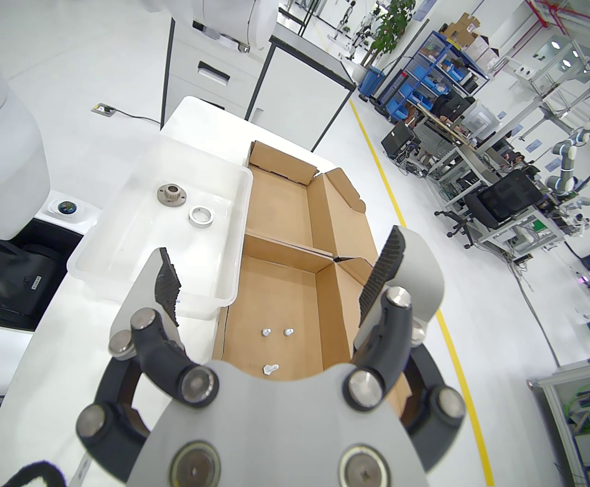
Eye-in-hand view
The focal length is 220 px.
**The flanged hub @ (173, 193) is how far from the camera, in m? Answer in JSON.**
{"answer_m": 0.44}

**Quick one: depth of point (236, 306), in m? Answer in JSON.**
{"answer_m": 0.39}

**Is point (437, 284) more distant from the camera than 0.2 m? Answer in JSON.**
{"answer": false}

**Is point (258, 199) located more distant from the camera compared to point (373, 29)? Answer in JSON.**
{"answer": false}

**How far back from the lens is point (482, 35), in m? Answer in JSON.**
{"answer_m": 4.01}

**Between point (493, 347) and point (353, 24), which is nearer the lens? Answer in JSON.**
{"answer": "point (493, 347)"}

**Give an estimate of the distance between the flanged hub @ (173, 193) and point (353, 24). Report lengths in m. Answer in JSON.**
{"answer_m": 7.07}

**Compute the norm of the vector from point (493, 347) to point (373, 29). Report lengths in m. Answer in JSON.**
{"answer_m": 6.76}

